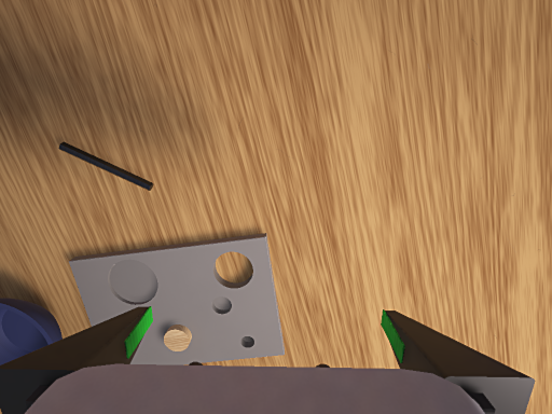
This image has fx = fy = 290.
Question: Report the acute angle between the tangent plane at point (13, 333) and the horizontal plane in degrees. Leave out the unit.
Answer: 0

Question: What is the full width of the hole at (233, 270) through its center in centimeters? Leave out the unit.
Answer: 4

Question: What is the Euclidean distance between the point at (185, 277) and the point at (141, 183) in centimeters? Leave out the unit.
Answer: 9

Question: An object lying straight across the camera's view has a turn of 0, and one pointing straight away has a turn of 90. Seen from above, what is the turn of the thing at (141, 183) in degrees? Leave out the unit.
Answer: 26

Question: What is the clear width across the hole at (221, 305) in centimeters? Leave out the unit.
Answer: 2

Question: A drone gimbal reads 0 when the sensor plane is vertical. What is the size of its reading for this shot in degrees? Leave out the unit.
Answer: 75

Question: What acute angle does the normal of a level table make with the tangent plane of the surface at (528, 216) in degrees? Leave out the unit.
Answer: 90

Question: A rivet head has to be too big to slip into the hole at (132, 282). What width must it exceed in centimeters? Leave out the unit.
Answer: 5

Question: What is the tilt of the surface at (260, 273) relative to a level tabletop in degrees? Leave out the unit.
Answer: 0

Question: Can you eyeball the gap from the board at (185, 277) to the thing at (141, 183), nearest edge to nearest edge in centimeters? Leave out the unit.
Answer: 5

